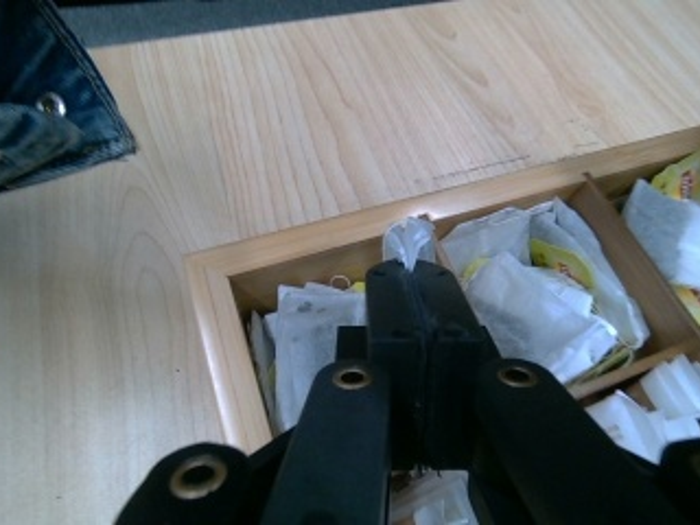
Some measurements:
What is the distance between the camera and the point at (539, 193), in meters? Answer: 0.172
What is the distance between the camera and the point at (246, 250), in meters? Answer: 0.152
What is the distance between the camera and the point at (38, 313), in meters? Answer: 0.215
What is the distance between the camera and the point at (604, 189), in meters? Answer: 0.183
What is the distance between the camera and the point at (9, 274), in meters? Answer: 0.223
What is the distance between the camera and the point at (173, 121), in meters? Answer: 0.274
